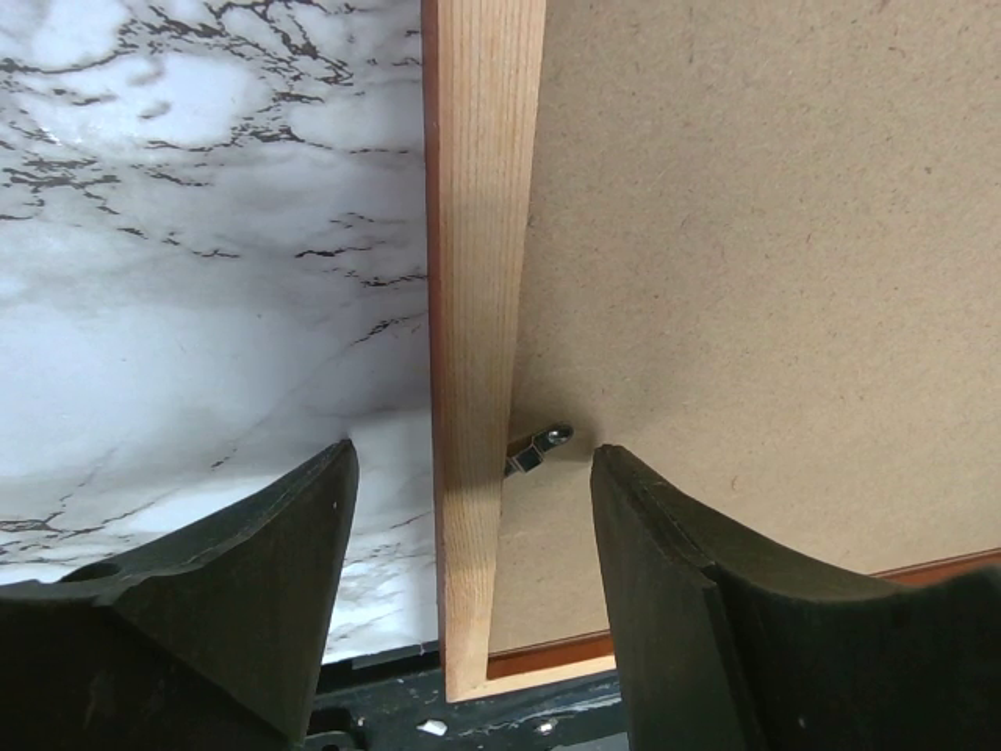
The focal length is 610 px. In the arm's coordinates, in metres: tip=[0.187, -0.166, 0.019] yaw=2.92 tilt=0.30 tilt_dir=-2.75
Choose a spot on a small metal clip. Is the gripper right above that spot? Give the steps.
Small metal clip: at (526, 452)
Where the gripper would land: (478, 460)
Offset right in the image ~ 0.012 m
Offset up in the image ~ 0.002 m
Image right, in the arm's axes = (cos(yaw), sin(yaw)) = (cos(2.92), sin(2.92)) = (-0.976, 0.220)
Image up, in the arm's axes = (-sin(yaw), cos(yaw)) = (-0.220, -0.976)
Move = offset right * image right + offset up * image up = 0.012 * (-0.976, 0.220) + 0.002 * (-0.220, -0.976) = (-0.012, 0.001) m
Target = tip + move = (0.187, -0.166) + (-0.012, 0.001) = (0.175, -0.165) m
Distance to move = sqrt((-0.012)**2 + 0.001**2) = 0.012 m
Lined up (within 0.02 m)? 0.012 < 0.02, so yes
